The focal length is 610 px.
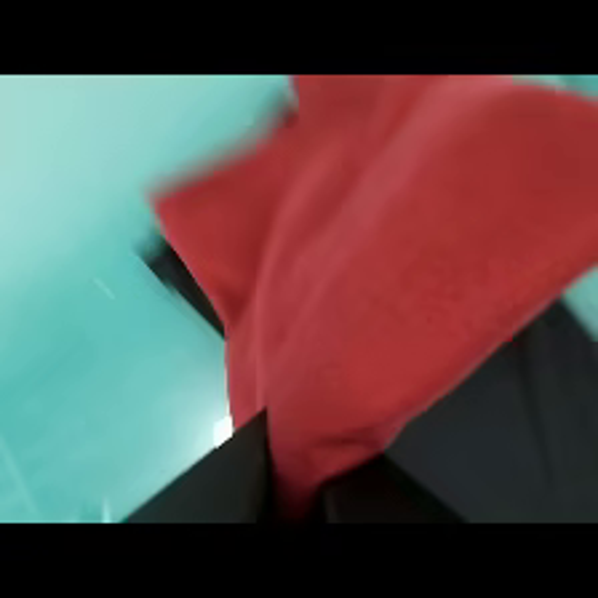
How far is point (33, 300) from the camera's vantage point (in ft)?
1.539

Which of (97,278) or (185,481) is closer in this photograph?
(185,481)

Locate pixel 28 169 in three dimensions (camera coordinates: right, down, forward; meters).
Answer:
(-0.173, -0.122, 0.459)

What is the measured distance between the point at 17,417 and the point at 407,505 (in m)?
0.422

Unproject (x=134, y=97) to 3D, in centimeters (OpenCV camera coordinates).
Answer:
(-9.3, -17.4, 45.5)

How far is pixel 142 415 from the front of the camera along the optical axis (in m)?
0.456

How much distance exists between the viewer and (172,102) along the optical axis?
1.497 ft

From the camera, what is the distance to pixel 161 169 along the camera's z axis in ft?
1.514

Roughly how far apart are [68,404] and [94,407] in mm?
22

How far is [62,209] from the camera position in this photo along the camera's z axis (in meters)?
0.462

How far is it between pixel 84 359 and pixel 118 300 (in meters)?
0.052

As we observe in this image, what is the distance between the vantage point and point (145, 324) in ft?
1.511

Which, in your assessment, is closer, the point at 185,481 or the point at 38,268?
the point at 185,481

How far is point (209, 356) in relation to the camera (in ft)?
1.458

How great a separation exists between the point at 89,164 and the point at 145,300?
110 mm

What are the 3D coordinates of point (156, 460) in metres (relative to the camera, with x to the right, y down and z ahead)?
(-0.076, 0.095, 0.452)

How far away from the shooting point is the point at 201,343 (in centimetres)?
44.7

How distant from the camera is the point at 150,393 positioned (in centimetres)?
45.6

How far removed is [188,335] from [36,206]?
151mm

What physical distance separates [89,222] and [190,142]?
0.098 metres
